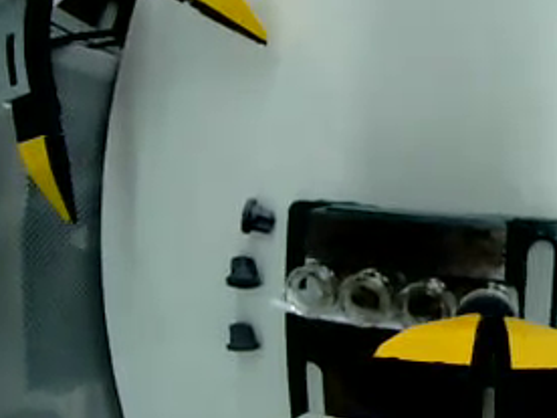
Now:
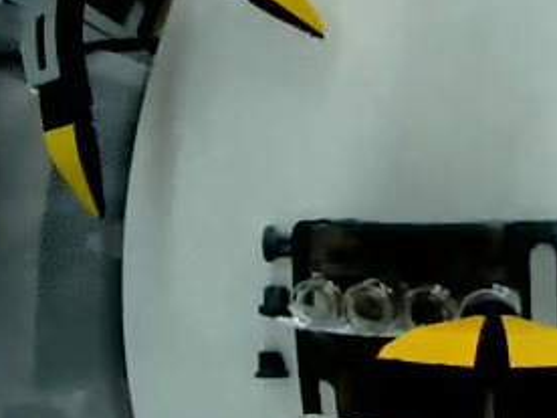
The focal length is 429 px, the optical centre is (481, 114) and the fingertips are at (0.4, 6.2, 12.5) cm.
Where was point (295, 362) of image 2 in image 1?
[280, 342]
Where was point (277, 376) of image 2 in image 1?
[251, 349]
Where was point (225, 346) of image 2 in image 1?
[208, 335]
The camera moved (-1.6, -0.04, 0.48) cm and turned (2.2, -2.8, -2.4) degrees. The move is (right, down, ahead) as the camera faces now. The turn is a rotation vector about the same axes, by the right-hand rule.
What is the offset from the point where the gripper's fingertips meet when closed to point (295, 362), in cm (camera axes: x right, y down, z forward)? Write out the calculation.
Same point in image 1: (280, 342)
Lens distortion: too large to triangulate
Depth by eye ≈ 18.4 cm
Right of the camera ≈ -9.9 cm
Down from the camera ≈ 13.2 cm
Offset = (right, down, depth) - fingertips = (-9.9, 13.2, 18.4) - (0.4, 6.2, 12.5) = (-10.3, 7.0, 5.9) cm
Is that point where the fingertips would close? no
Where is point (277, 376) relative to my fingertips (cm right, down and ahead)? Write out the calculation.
Same point in image 1: (251, 349)
Lens distortion: too large to triangulate
Depth by eye ≈ 17.3 cm
Right of the camera ≈ -10.6 cm
Down from the camera ≈ 13.6 cm
Offset = (right, down, depth) - fingertips = (-10.6, 13.6, 17.3) - (0.4, 6.2, 12.5) = (-11.0, 7.4, 4.8) cm
Is that point where the fingertips would close? no
